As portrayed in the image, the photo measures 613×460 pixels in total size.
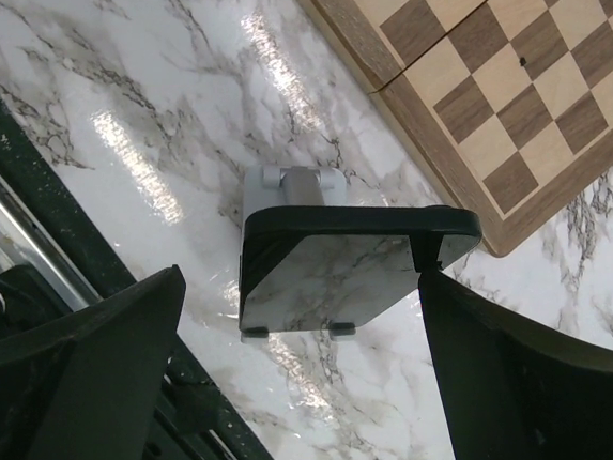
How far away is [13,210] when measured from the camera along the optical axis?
0.855ft

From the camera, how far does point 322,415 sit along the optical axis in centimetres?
32.4

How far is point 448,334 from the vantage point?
118 millimetres

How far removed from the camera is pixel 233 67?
0.25 meters

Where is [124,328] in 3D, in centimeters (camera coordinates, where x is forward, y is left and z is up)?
(10.7, 4.6, -2.5)

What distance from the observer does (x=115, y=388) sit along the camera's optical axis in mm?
103

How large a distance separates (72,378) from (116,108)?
206mm

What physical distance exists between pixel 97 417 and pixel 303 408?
24.8 cm

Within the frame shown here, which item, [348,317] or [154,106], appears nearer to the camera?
[348,317]

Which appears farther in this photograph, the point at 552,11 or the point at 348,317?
the point at 552,11

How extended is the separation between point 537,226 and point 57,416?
11.52 inches

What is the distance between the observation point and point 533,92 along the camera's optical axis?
25.9 centimetres

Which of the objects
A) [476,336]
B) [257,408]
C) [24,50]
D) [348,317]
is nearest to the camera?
[476,336]

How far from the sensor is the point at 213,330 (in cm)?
29.4

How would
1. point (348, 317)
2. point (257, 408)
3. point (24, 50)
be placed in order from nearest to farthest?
point (348, 317) → point (24, 50) → point (257, 408)

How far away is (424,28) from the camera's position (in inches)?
9.43

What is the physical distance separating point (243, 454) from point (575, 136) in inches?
13.12

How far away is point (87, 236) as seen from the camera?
0.27 m

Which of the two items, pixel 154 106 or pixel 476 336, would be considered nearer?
pixel 476 336

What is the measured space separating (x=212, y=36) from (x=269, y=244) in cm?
17.8

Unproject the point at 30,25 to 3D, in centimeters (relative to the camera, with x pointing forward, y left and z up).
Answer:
(23.4, 15.4, 11.4)

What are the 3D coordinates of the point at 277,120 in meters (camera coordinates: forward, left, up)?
(0.266, 0.018, 0.069)

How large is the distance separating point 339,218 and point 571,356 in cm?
6.5
